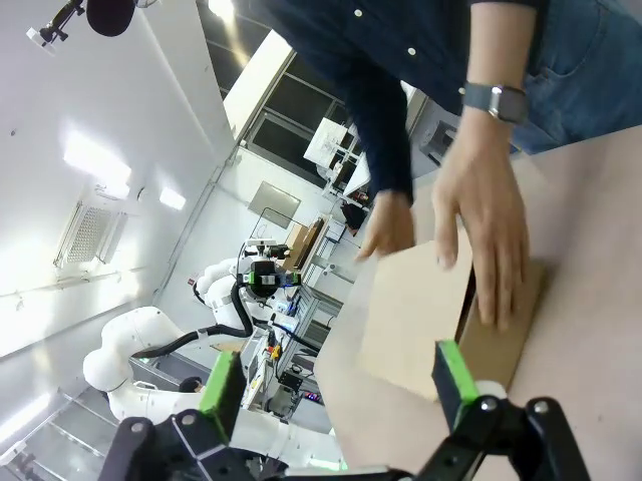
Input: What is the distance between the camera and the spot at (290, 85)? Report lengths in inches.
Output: It's roughly 242.6in from the lens.
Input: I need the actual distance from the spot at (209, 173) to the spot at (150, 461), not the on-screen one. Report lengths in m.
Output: approx 5.770m
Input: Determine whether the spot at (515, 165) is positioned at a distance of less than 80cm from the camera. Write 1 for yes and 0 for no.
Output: 1
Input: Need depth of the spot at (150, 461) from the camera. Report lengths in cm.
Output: It's 8.7cm away.
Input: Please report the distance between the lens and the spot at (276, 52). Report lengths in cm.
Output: About 586.4cm.
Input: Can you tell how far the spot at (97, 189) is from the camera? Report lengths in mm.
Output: Looks like 2447mm.
